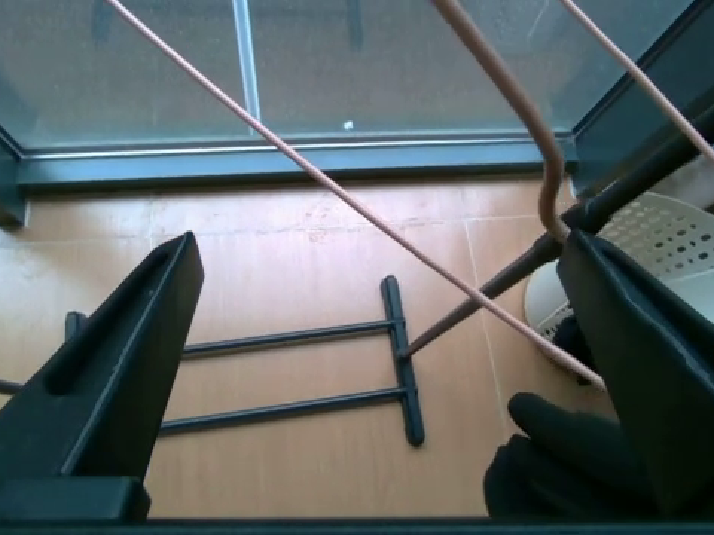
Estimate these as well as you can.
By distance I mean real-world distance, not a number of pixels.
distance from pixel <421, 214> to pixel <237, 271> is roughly 50.6 cm
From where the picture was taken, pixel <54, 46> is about 86.0 cm away.
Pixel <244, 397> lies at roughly 108.1 cm from the camera.
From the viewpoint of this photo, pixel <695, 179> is 118.2 cm away.
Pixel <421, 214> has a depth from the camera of 131.1 cm.
